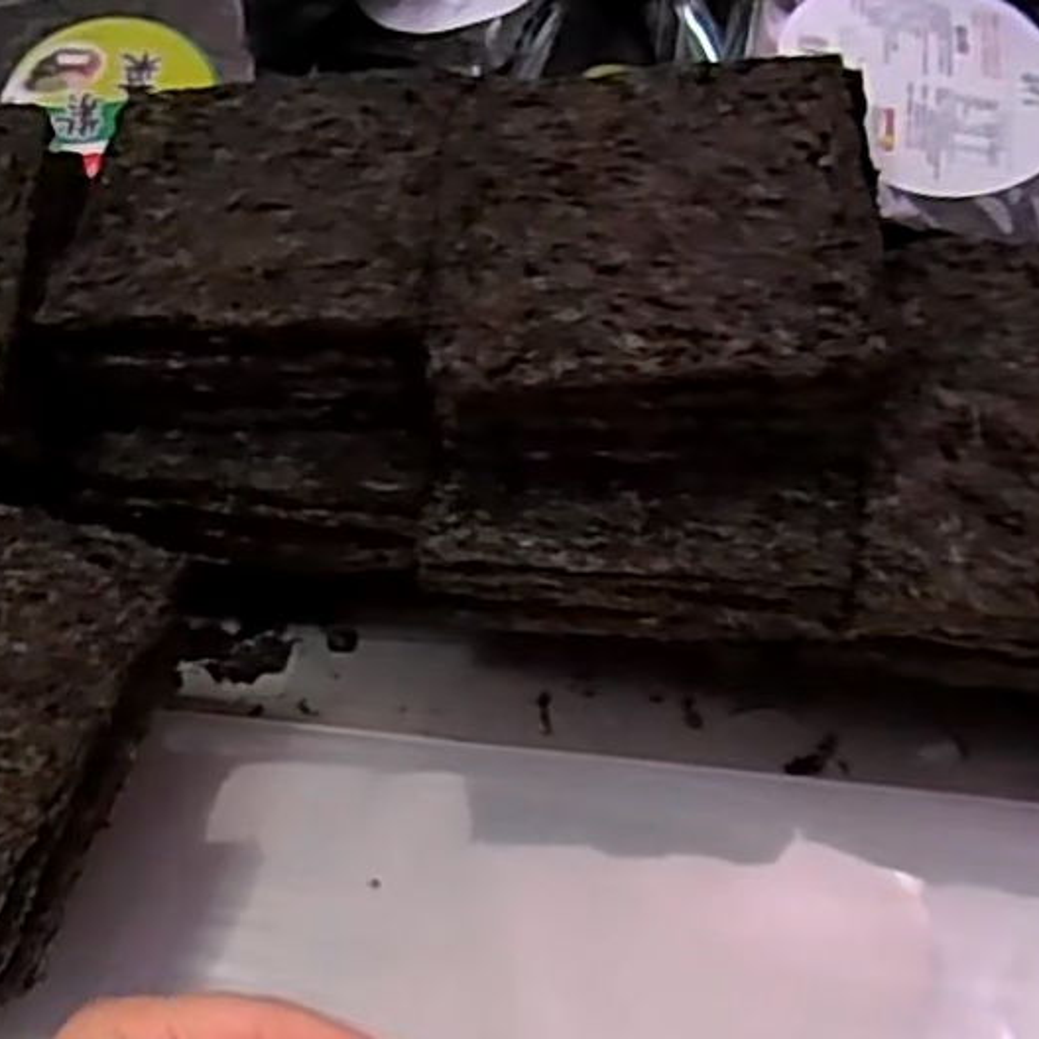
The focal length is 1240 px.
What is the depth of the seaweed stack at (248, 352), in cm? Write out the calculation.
Opposite edges: (266, 81), (266, 566)
Actual size ≈ 24.4 cm
Size in the image = 566 - 81 = 485 px
Depth = focal length * actual size / size in the image = 1240 * 24.4 / 485 = 62.4 cm
